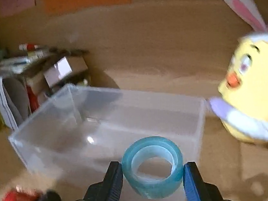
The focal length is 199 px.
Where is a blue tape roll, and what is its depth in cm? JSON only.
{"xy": [153, 185], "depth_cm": 11.4}
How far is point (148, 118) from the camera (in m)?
0.344
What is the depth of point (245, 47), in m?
0.256
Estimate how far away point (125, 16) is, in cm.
35.3
